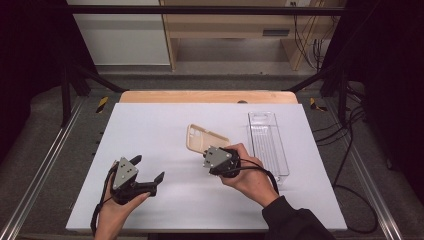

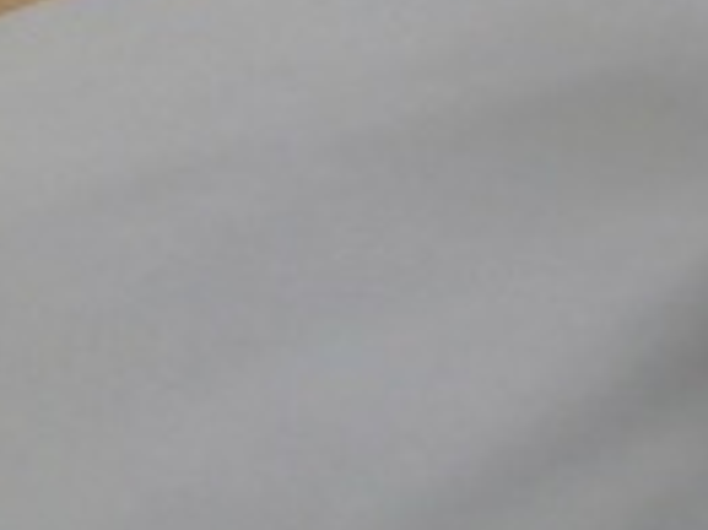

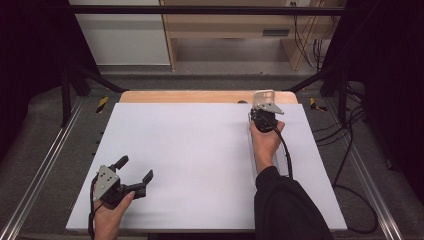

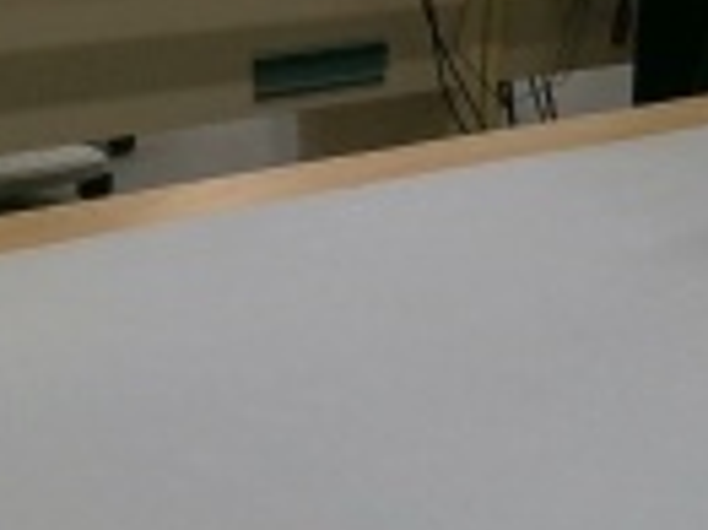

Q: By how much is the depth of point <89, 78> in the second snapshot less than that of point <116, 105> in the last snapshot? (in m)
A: 1.161 metres
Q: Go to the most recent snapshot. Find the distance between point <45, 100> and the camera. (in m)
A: 1.502 metres
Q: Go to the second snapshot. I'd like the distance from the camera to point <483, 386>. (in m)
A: 0.259 metres
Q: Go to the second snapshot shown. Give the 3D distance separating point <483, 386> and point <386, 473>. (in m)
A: 0.033 metres
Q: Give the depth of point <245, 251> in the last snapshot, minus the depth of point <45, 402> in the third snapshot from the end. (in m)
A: 0.189 metres
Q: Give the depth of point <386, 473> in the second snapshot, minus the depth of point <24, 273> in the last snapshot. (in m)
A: -0.191 metres
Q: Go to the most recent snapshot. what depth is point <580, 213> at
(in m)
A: 0.494 metres
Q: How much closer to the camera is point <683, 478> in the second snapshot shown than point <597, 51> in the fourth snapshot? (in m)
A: 1.654 metres
